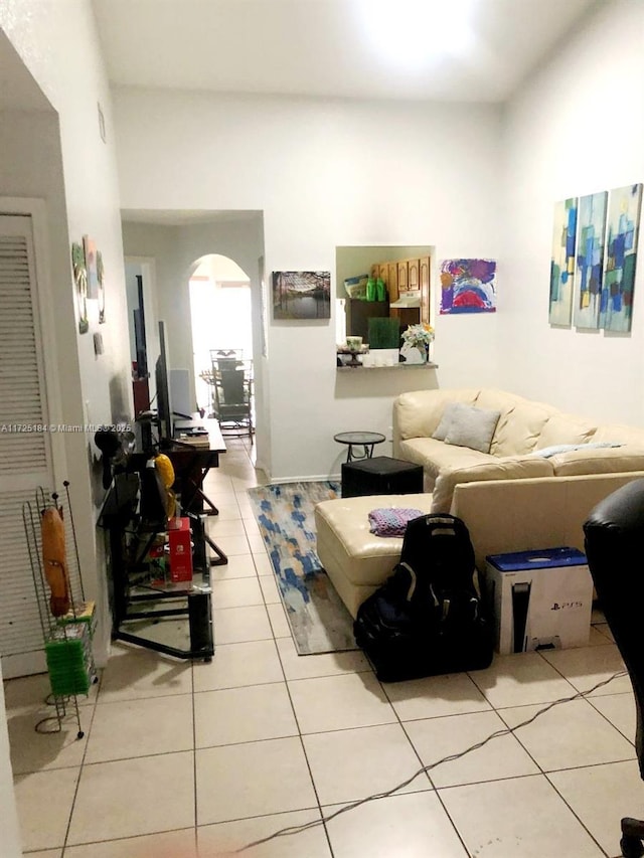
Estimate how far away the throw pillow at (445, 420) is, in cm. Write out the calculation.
Edges: (456, 403), (437, 440)
Actual size ≈ 34.1 cm
Size in pixels = √((456 − 437)² + (440 − 403)²) = 42 px
Focal length ≈ 640 px
Distance from the camera = focal length × actual size / size in pixels = 640 × 34.1 / 42 = 519.6 cm
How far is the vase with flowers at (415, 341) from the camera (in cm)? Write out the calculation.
Edges: (417, 324), (417, 364)
Actual size ≈ 35.3 cm
Size in pixels = 364 − 324 = 40 px
Distance from the camera = focal length × actual size / size in pixels = 640 × 35.3 / 40 = 564.8 cm
